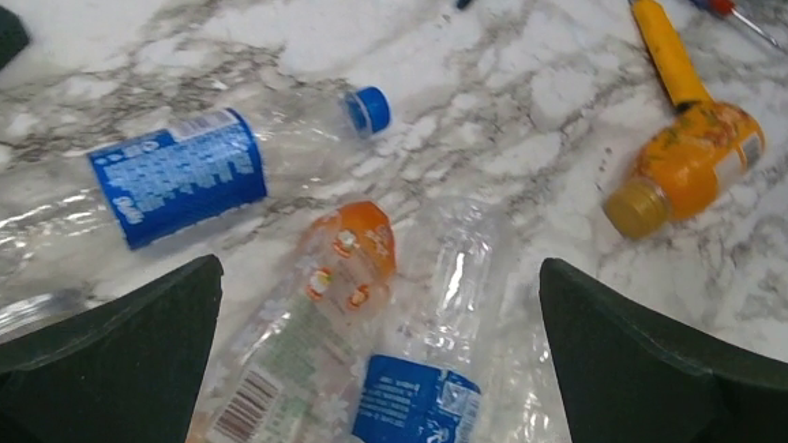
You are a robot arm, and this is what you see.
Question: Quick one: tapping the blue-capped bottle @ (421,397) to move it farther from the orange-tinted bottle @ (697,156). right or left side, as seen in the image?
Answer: right

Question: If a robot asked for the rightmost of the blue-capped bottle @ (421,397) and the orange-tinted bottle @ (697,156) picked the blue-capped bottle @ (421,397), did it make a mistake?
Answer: yes

